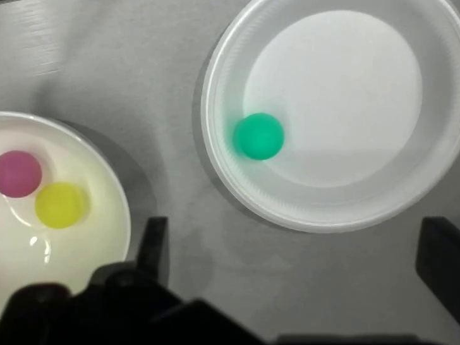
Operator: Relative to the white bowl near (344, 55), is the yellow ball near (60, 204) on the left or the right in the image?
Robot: left
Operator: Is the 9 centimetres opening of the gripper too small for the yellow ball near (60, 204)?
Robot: no
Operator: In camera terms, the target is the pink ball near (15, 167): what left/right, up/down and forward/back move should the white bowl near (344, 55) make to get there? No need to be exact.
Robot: 27 centimetres left, then 9 centimetres down, then 2 centimetres back
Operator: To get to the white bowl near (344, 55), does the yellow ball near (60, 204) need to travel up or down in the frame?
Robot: up
